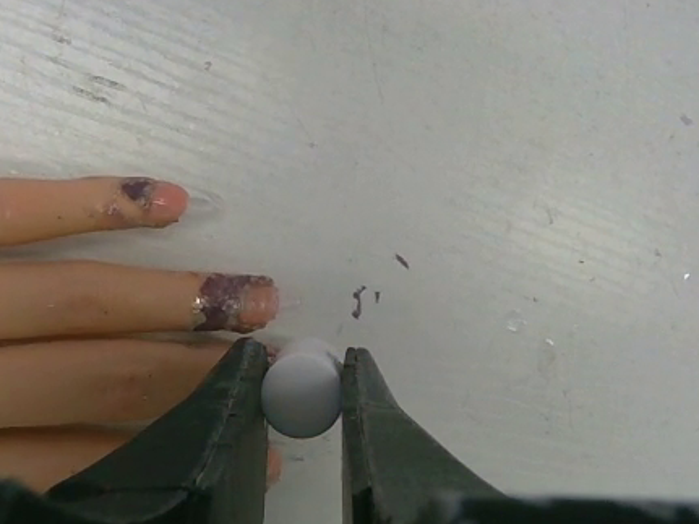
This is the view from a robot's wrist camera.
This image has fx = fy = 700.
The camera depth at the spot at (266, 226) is 0.176 metres.
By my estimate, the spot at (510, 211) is 0.199 metres from the camera.
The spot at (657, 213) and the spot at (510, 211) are 0.051 metres apart.
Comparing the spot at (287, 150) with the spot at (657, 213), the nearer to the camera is the spot at (287, 150).
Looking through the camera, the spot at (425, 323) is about 0.193 metres away.
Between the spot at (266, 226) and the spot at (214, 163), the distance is 0.020 metres.
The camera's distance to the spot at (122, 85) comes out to 0.162 metres.
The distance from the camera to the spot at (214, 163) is 0.170 metres.
